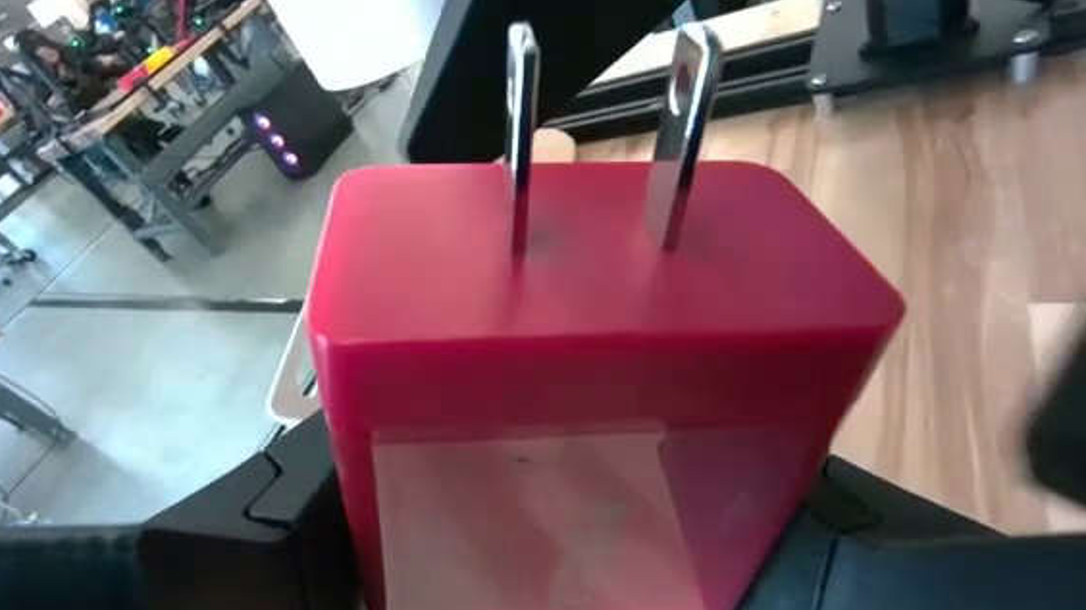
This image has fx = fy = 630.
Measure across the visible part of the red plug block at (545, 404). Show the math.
Actual span ≈ 4.2 cm
Endpoints: (322, 404), (852, 404)
Apparent span = 852 - 322 = 530 px
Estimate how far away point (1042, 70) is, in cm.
37.1
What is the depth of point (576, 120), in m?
0.576
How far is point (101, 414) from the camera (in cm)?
274.2
